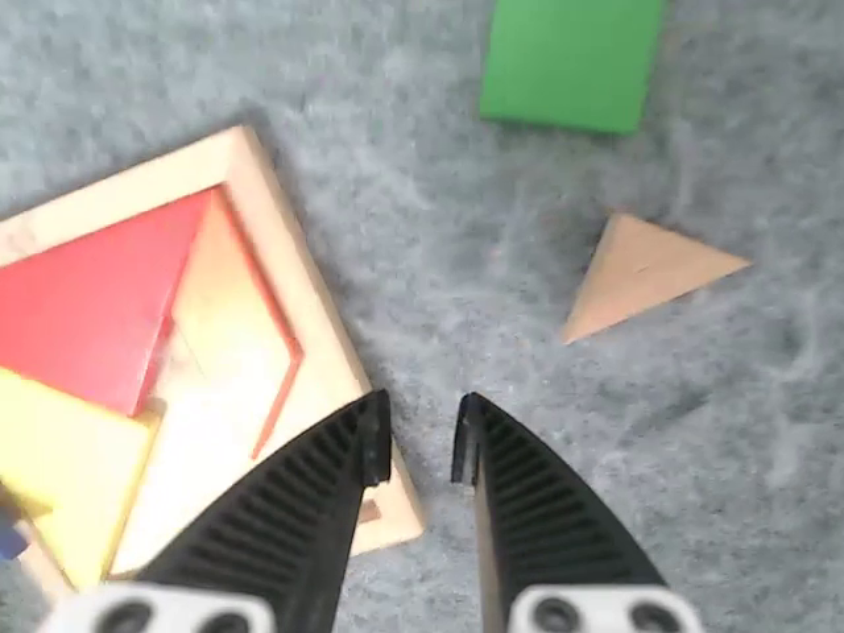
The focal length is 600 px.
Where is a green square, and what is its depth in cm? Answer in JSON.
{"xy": [567, 60], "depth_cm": 13.3}
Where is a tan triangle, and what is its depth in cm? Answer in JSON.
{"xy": [646, 264], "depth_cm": 15.0}
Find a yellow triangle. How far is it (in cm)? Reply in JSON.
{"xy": [74, 455], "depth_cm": 17.4}
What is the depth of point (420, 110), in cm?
14.6
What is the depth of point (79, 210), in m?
0.151
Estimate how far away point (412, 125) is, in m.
0.147
